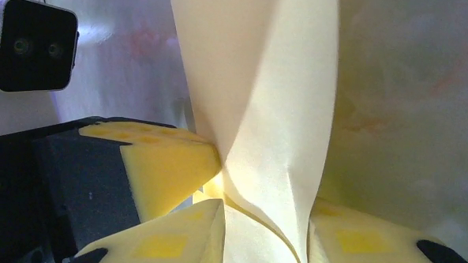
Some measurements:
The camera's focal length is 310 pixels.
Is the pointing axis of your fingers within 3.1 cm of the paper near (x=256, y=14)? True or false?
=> False
